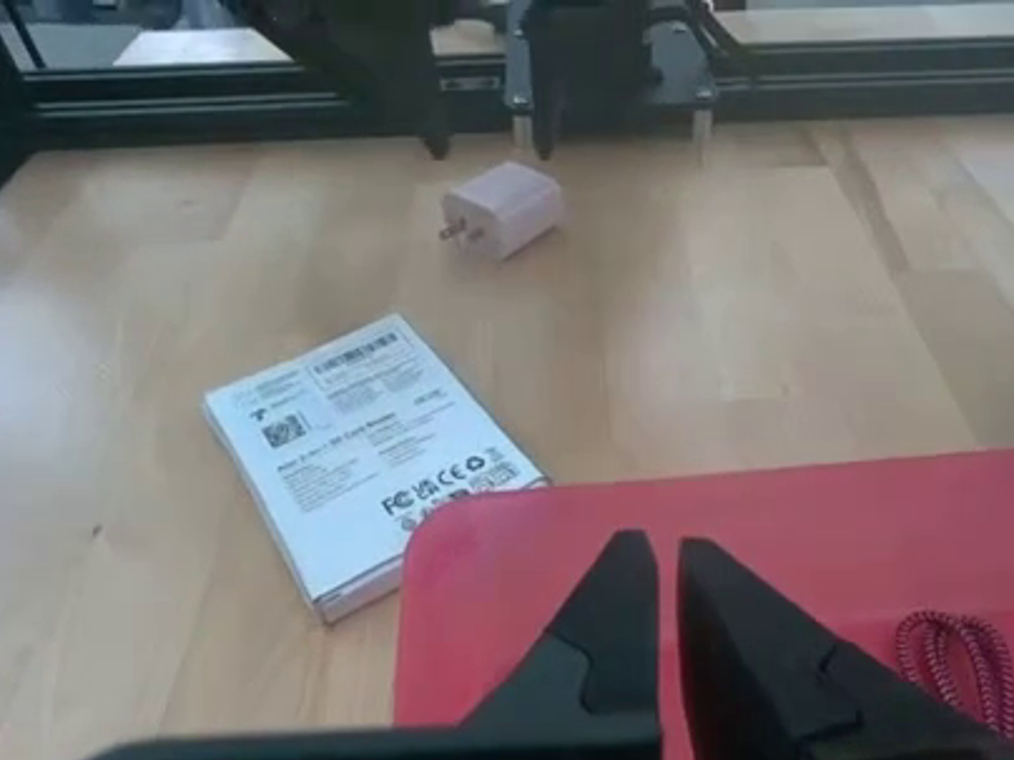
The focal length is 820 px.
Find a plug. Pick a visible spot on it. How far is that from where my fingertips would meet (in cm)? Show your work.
Where the fingertips would meet: pixel (694, 586), depth ≈ 10.9 cm
Plug: pixel (503, 206), depth ≈ 39.0 cm
Ahead = object depth - fingertip depth = 39.0 - 10.9 = 28.1 cm
Right of the fingertips ≈ -6.4 cm
Down from the fingertips ≈ -13.3 cm
Straight-line distance = √(ahead² + right² + down²) = √(28.1² + (-6.4)² + (-13.3)²) = 31.7 cm
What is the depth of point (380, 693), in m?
0.243
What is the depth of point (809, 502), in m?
0.220
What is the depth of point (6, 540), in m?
0.283
